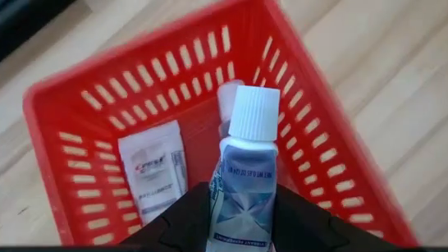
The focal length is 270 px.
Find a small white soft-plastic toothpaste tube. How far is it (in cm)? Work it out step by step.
Pixel: (151, 148)
Endpoints: (128, 182), (185, 163)
Span in the image = √((185 - 128)² + (182 - 163)²) = 60 px
Actual span ≈ 3.3 cm
Distance from the camera = focal length × actual span / span in the image = 270 × 3.3 / 60 = 14.8 cm
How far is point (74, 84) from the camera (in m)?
0.112
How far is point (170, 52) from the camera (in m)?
0.117
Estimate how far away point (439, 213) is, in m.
0.139
